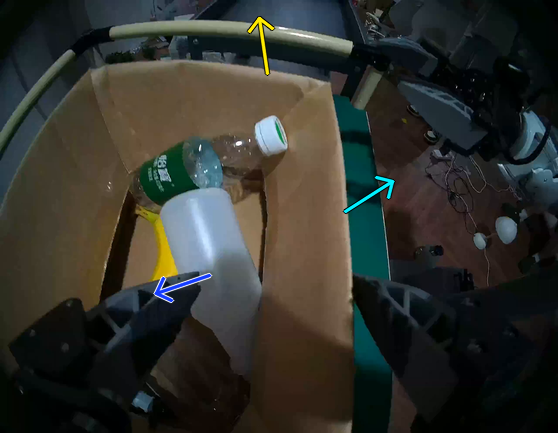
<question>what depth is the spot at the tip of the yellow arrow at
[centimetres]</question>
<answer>45</answer>
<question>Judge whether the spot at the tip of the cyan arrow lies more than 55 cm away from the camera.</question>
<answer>Yes</answer>
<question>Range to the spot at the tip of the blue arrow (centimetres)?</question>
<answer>8</answer>
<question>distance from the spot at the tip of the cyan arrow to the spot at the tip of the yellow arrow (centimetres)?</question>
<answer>123</answer>
